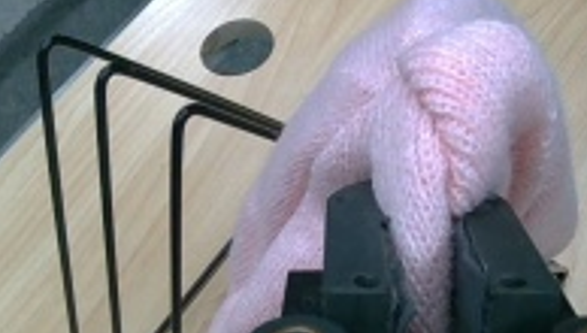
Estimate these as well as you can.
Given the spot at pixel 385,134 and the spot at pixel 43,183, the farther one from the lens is the spot at pixel 43,183.
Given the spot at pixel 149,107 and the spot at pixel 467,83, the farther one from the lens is the spot at pixel 149,107.
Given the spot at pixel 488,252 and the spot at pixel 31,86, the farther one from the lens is the spot at pixel 31,86.
